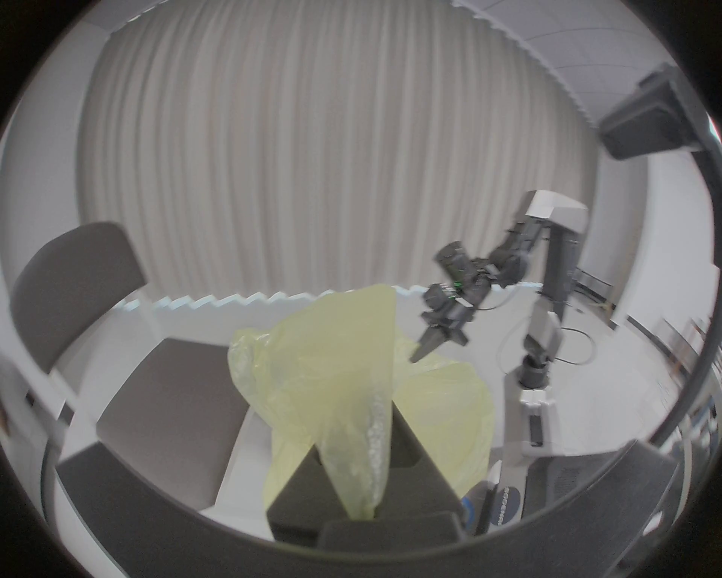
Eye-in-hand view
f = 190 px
Comparing the surface at column 277, row 236 with the surface at column 277, row 128, the object at greater depth is the surface at column 277, row 236.
Of the surface at column 235, row 221 and the surface at column 485, row 376, nearest the camera position is the surface at column 485, row 376.
The distance from the camera to the surface at column 398, row 148 is 110.1 cm.
The surface at column 247, row 221 is at a depth of 113.7 cm.
Looking through the camera, the surface at column 248, row 241 is about 120.0 cm away.
The surface at column 247, row 221 and the surface at column 277, row 128 sit about 61.6 cm from each other.
